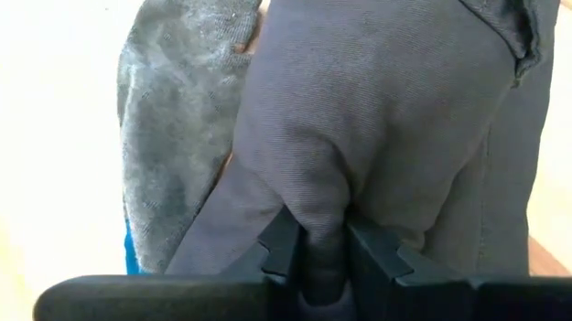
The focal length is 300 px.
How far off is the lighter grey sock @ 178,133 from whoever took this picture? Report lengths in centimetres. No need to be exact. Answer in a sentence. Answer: In camera coordinates, the lighter grey sock @ 178,133 has a depth of 14 centimetres.
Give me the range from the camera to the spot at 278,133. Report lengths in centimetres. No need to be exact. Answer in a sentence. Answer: In camera coordinates, the spot at 278,133 has a depth of 9 centimetres.
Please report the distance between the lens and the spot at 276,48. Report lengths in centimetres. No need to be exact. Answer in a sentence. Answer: The spot at 276,48 appears at a camera distance of 10 centimetres.
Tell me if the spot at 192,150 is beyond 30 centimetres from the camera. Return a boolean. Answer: false
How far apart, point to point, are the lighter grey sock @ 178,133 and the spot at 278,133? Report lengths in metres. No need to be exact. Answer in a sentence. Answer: The actual distance between the lighter grey sock @ 178,133 and the spot at 278,133 is close to 0.07 metres.
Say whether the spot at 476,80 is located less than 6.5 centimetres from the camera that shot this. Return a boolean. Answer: false
